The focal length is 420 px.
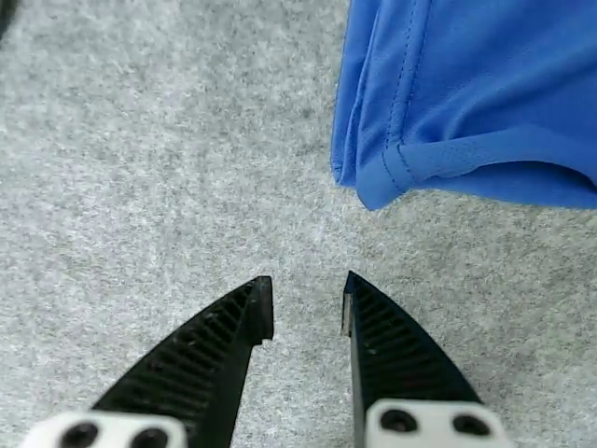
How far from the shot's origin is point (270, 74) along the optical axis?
160mm

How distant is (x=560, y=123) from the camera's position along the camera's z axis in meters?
0.17

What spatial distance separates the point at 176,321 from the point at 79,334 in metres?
0.05

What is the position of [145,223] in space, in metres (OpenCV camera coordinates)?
(-0.064, 0.002, 0.189)

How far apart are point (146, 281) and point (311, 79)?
0.12 meters

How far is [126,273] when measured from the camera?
7.98 inches

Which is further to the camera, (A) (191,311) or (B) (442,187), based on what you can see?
(A) (191,311)

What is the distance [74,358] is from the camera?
22.8cm

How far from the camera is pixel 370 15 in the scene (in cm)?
15.0

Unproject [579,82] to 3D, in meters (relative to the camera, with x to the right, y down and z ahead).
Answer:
(0.108, -0.051, 0.157)

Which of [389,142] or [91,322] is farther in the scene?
[91,322]

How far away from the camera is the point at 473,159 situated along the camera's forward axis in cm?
13.9

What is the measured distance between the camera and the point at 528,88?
15.4cm

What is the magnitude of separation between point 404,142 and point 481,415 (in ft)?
0.37

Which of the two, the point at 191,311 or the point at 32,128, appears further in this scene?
the point at 191,311

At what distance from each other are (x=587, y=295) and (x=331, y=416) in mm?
148

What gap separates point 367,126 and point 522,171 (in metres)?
0.06

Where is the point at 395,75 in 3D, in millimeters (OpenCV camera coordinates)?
(39, -53, 155)

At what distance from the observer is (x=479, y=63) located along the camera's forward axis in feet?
0.51

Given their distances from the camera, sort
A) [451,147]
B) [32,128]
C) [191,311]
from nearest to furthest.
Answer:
[451,147], [32,128], [191,311]

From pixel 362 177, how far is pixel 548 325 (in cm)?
14.3

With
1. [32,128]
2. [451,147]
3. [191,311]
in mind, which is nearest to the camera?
[451,147]

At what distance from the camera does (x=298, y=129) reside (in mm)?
169
